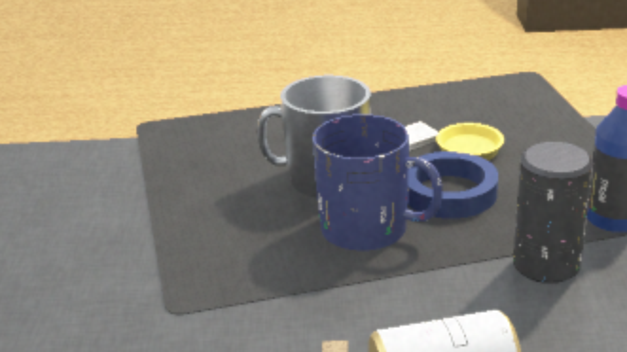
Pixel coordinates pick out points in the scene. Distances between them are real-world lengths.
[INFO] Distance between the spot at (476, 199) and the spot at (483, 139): 16.8 cm
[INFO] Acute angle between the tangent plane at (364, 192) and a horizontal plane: 89°
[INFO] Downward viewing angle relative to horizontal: 30°
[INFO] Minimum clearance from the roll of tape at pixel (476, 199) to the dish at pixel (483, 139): 1.4 cm
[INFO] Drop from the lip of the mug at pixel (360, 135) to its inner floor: 10.3 cm
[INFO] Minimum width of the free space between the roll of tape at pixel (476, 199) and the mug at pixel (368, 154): 1.7 cm
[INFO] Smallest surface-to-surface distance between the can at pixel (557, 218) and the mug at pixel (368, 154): 7.7 cm
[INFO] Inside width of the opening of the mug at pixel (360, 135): 9.0 cm
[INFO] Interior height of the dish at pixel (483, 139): 1.1 cm
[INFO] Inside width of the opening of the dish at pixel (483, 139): 7.1 cm
